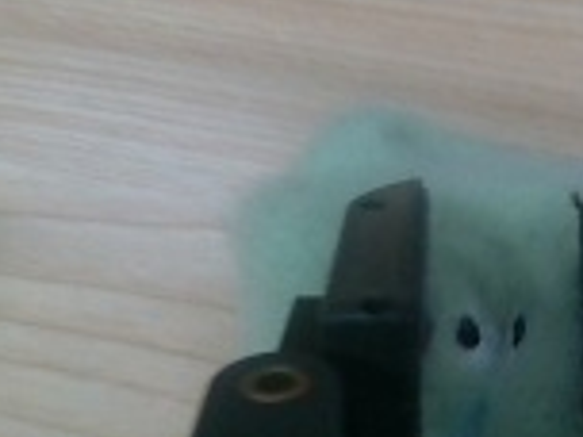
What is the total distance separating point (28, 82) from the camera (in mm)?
164

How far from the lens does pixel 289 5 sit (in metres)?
0.161

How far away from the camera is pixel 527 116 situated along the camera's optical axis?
0.466 feet

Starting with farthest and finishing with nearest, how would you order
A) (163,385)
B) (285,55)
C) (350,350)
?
(285,55)
(163,385)
(350,350)

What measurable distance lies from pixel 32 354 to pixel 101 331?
0.011 meters

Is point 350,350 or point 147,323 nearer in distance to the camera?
point 350,350

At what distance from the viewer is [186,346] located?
13.6cm

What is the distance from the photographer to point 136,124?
0.156 m

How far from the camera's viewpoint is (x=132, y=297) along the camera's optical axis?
0.465 feet

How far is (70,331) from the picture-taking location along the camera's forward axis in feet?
0.463

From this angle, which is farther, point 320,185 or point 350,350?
point 320,185

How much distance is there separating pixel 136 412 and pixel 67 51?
72 millimetres

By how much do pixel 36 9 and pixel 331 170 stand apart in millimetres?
72

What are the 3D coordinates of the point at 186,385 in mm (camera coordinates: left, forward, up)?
(16, 134, -26)

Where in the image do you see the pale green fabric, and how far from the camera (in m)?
(492,316), 0.087 m

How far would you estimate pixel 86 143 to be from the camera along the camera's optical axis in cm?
15.6

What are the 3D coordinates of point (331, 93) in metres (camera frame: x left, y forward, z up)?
(-0.008, 0.151, 0.022)

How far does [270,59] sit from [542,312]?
0.087 m
